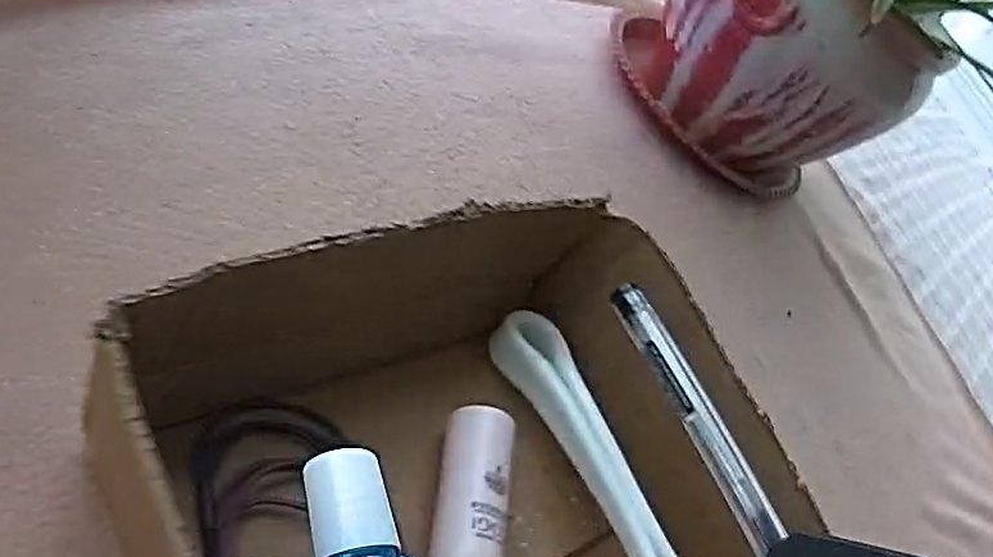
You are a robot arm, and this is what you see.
Vertical direction in the photo, the potted spider plant near (804,32) to the small white cap near (341,483): down.
To place the small white cap near (341,483) at the potted spider plant near (804,32), the robot would have to move it horizontally to the right in the image.
Pushing the small white cap near (341,483) to the potted spider plant near (804,32) moves it, in depth from the camera, farther
